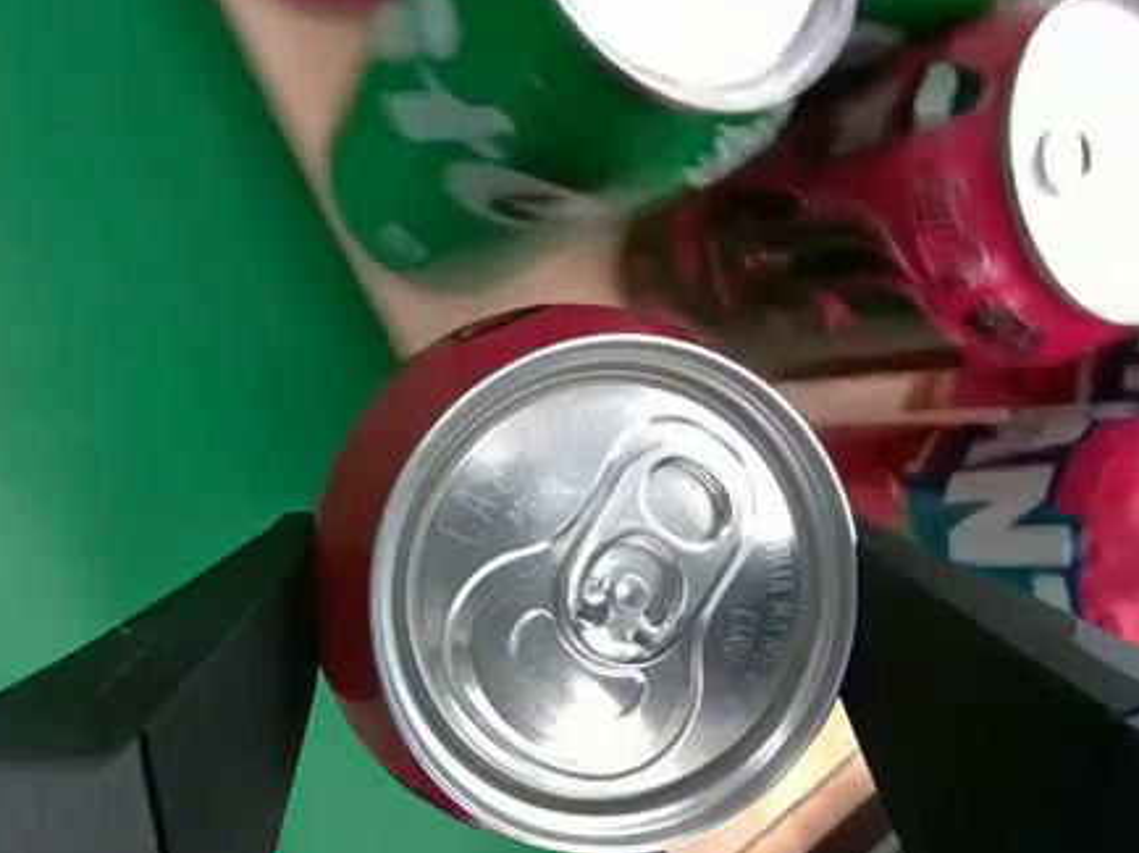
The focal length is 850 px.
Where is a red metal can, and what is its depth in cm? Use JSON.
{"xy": [589, 578], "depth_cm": 8.7}
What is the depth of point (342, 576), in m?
0.088
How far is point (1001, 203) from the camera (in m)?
0.136
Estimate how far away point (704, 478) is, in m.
0.090
